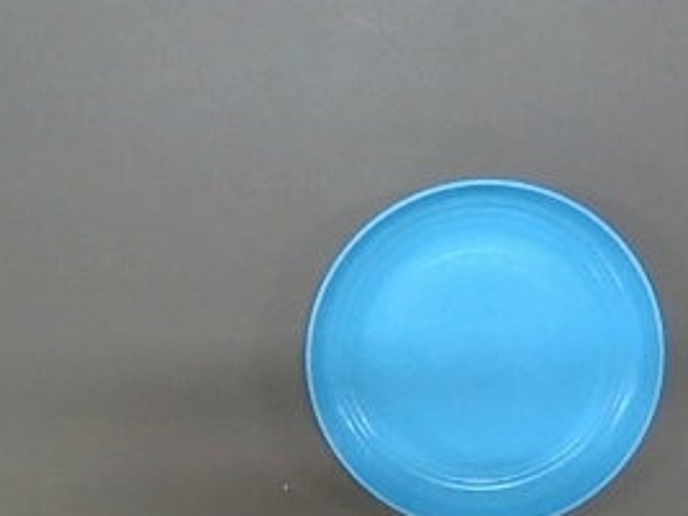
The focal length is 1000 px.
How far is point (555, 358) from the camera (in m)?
0.566
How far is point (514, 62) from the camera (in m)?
0.557
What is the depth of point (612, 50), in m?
0.557
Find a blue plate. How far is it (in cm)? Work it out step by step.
Location: (486, 345)
Endpoints: (306, 355), (663, 355)
Apparent size = 663 - 306 = 357 px
Actual size ≈ 19.7 cm
Distance = focal length * actual size / apparent size = 1000 * 19.7 / 357 = 55.2 cm
